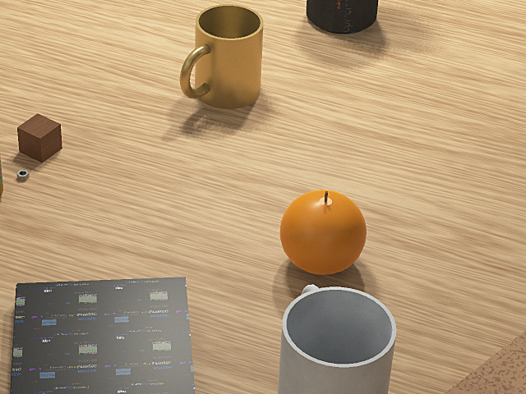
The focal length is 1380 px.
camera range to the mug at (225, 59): 133.3 centimeters
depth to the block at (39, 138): 127.3 centimeters
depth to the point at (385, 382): 98.8 centimeters
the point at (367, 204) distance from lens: 126.1 centimeters
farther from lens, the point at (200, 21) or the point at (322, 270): The point at (200, 21)
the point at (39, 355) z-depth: 107.2 centimeters
